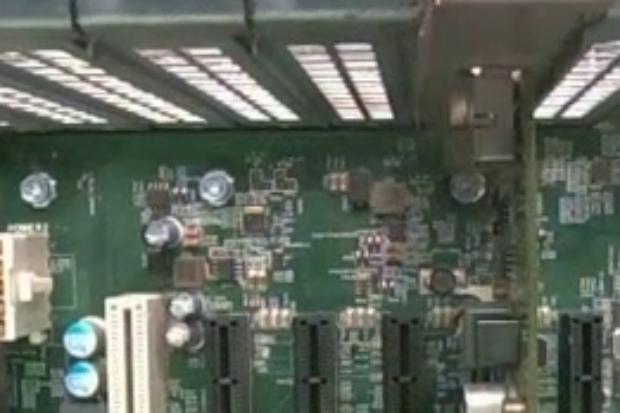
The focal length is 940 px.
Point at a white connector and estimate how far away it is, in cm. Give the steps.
Position in the image: (22, 248)
Opposite edges: (4, 233), (4, 338)
Span in pixels = 338 - 233 = 105 px
Real span ≈ 2.2 cm
Distance = focal length · real span / span in pixels = 940 · 2.2 / 105 = 19.7 cm
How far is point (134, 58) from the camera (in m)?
0.13
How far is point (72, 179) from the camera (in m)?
0.22
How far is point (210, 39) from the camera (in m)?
0.12
